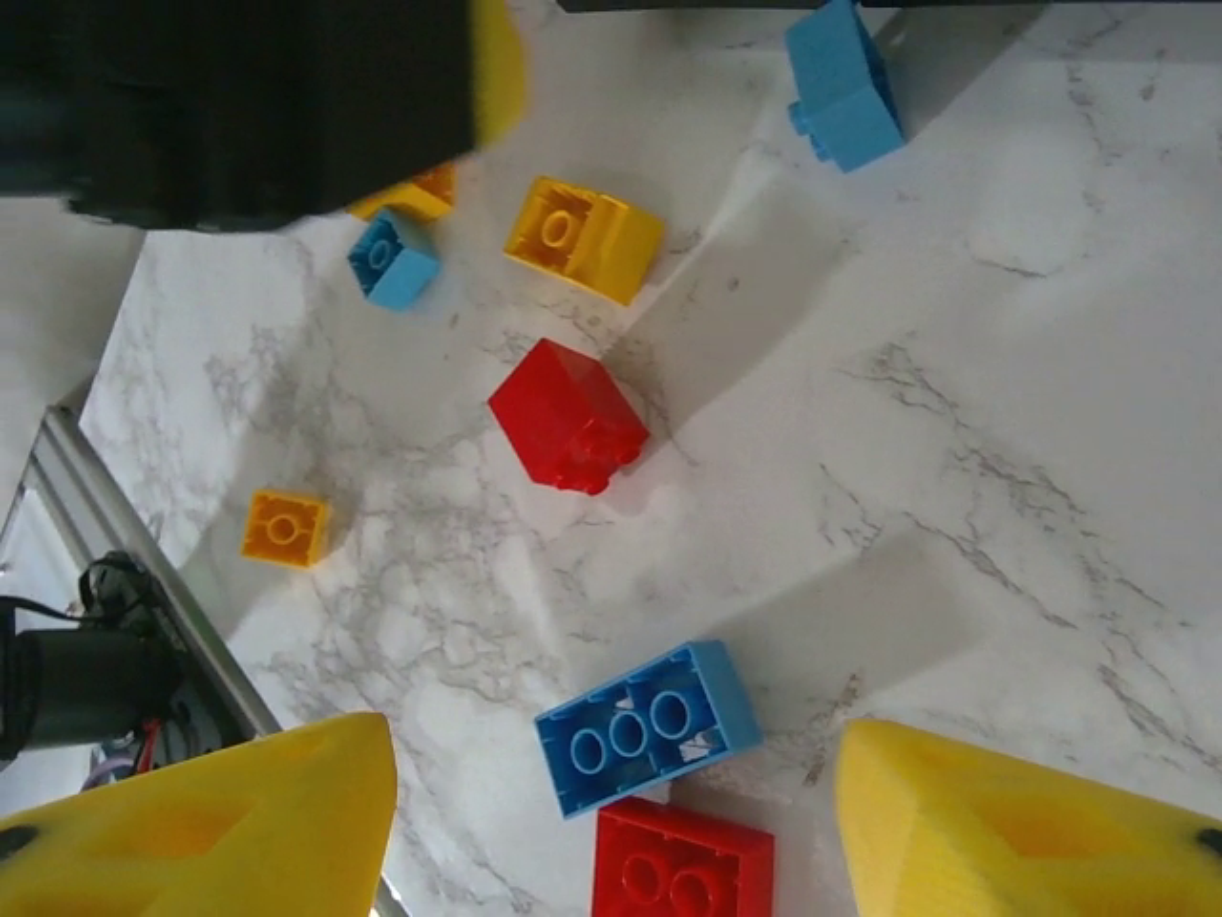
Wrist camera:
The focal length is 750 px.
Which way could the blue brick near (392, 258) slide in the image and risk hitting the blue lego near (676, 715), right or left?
right
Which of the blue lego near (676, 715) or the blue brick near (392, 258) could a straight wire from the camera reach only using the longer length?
the blue brick
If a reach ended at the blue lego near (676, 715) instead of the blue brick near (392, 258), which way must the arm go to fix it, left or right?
left
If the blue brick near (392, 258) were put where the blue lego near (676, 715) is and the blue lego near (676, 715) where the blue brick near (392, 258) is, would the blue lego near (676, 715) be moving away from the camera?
yes
